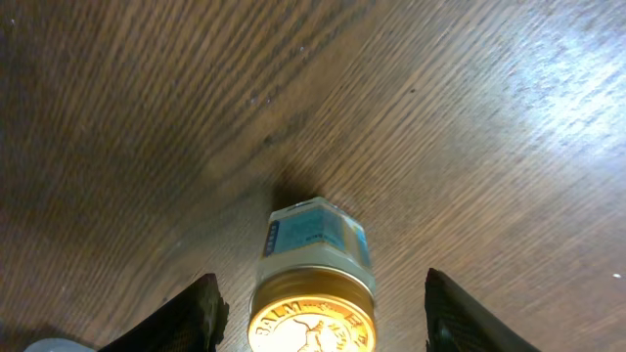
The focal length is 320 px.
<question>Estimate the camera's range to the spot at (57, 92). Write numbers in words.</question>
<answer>one hundred fourteen millimetres</answer>
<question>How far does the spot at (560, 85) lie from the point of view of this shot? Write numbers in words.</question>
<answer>one hundred ten millimetres</answer>
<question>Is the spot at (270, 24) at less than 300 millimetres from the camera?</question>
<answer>yes</answer>
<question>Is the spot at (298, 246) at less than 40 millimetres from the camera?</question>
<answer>no</answer>
